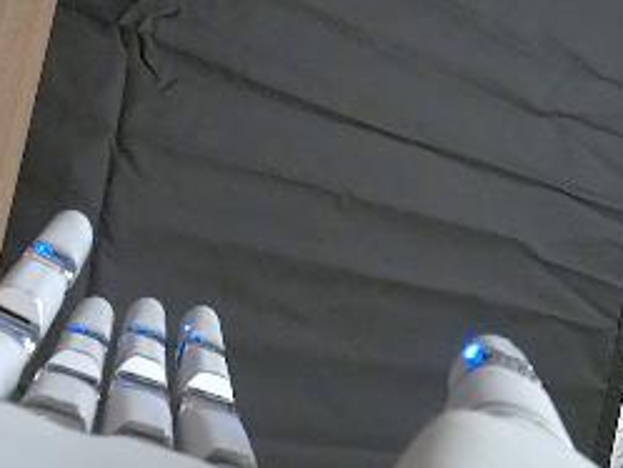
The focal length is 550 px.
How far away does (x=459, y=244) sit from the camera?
77.4 cm

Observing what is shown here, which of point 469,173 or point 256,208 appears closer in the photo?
point 256,208

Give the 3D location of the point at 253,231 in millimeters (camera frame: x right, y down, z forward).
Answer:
(-72, 0, 662)

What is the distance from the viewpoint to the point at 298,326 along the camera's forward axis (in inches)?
26.68

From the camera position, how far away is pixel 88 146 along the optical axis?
589mm

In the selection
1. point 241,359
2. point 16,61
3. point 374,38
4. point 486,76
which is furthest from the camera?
point 486,76

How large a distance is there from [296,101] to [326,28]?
9.5 centimetres

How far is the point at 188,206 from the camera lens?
0.632 m

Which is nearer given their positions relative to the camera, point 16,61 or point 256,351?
point 16,61

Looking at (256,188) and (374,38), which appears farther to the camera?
(374,38)

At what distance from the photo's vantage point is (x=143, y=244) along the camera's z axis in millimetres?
607

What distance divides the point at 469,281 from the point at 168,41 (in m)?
0.476

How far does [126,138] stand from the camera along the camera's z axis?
0.608 m

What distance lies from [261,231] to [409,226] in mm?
202

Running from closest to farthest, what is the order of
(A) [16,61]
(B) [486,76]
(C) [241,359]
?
(A) [16,61], (C) [241,359], (B) [486,76]

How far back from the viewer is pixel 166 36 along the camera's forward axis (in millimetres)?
637

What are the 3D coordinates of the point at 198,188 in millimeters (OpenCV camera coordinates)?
(-133, -46, 638)

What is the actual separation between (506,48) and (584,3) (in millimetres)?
139

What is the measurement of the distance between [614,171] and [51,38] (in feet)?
2.525

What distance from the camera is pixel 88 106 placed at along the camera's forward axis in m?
0.592

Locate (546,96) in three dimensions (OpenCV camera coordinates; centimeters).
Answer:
(31.8, -17.0, 84.0)

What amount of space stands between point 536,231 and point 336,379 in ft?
1.148

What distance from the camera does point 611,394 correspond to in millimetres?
857
